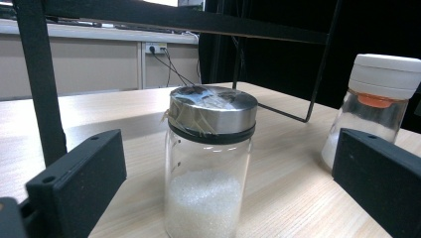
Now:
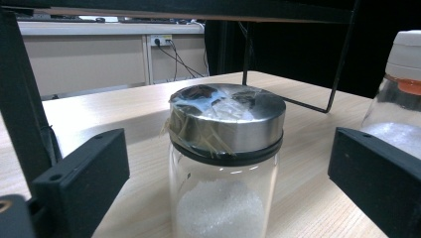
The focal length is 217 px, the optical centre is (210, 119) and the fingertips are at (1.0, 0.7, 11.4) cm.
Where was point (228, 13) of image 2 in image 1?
[221, 29]
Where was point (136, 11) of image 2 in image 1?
[144, 24]
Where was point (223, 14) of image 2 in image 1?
[217, 30]
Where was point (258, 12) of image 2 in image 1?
[247, 30]
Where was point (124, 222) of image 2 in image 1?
[121, 202]
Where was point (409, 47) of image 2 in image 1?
[364, 67]
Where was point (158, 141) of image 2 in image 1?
[151, 138]
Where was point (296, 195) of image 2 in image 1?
[271, 187]
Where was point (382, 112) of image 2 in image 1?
[346, 121]
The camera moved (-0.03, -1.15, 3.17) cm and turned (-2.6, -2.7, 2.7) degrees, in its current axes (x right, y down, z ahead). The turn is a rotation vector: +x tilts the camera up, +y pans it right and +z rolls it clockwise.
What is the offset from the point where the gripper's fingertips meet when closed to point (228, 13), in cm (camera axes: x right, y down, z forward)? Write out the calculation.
Same point in image 1: (221, 29)
Lens distortion: small
Corrected for the turn = (221, 29) rotated by (2.6, 2.7, -2.7) degrees = (227, 16)
Shift in y = 16 - 13 = 3 px, too small to triangulate
Depth ≈ 18.4 cm
Right of the camera = (x - centre x) · depth / focal length = (228 - 210) · 18.4 / 217 = 1.5 cm
Down from the camera = (y - centre y) · depth / focal length = (13 - 119) · 18.4 / 217 = -9.0 cm
From the fingertips = (right, down, depth) - fingertips = (1.5, -9.0, 18.4) - (1.0, 0.7, 11.4) = (0.5, -9.7, 7.0) cm
Between the fingers? no
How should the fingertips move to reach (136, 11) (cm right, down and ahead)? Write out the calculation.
Same point in image 1: (144, 24)
Lens distortion: small
Corrected for the turn = (144, 24) rotated by (2.6, 2.7, -2.7) degrees = (149, 16)
Shift in x = 149 - 136 = 13 px
Pixels from centre = 149 - 210 = -61 px
Depth = (focal length · move right - pixels from centre · move ahead) / shift = (217 · (-0.03) - (-61) · 3.17) / 13 = (-6.51 - (-193.37)) / 13 = 186.86 / 13 = 14.4 cm
Right of the camera = (x - centre x) · depth / focal length = (136 - 210) · 14.4 / 217 = -4.9 cm
Down from the camera = (y - centre y) · depth / focal length = (11 - 119) · 14.4 / 217 = -7.2 cm
From the fingertips = (right, down, depth) - fingertips = (-4.9, -7.2, 14.4) - (1.0, 0.7, 11.4) = (-5.9, -7.9, 3.0) cm
Between the fingers? no
